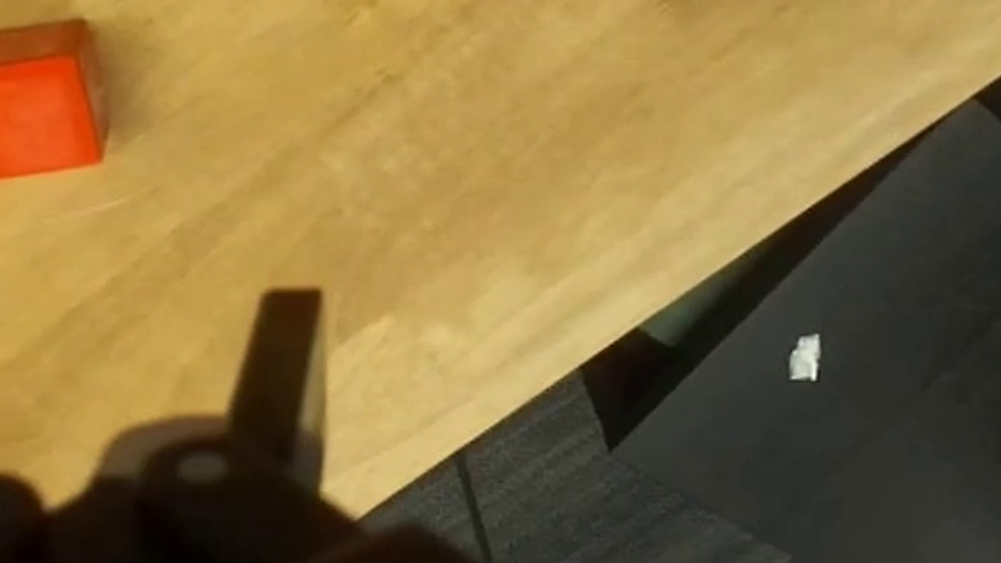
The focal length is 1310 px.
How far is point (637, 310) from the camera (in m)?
0.489
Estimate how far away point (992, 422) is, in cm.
89.3
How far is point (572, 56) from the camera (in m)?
0.434
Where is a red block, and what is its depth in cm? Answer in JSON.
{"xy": [27, 81], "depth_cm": 38.0}
